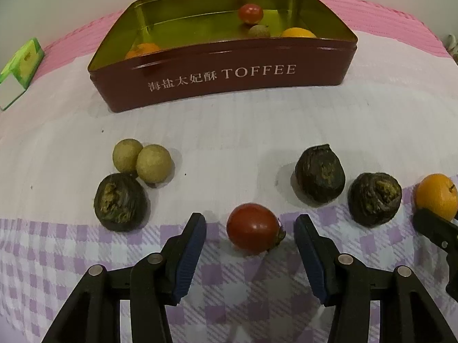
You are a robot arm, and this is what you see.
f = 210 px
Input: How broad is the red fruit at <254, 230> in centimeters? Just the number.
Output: 2.6
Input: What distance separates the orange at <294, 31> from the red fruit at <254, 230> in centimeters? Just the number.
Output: 17.8
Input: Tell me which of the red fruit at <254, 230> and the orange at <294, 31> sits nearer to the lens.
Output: red fruit
